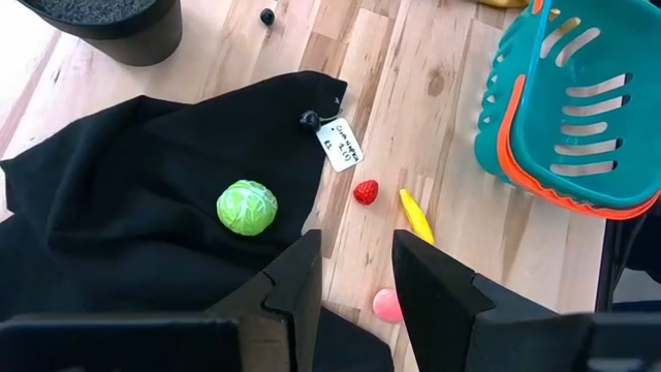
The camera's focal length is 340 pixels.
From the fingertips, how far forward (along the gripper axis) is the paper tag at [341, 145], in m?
~0.249 metres.
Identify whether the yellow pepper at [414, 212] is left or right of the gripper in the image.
Right.
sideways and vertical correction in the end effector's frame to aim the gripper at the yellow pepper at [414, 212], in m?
0.074 metres to the right; 0.086 metres down.
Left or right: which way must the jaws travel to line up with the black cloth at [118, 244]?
Left.
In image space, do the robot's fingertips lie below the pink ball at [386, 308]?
No.
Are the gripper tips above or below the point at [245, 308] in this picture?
Above.
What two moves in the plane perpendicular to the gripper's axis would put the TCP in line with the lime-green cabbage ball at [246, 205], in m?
0.084 metres to the left; 0.055 metres down.
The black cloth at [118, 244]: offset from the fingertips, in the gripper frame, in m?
0.181 metres to the left; 0.076 metres down; 0.136 metres forward.
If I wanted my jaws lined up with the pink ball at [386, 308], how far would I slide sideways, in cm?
4.2 centimetres to the right.
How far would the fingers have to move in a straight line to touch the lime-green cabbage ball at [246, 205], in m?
~0.194 metres.
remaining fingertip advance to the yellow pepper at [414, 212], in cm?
~22.2 centimetres.
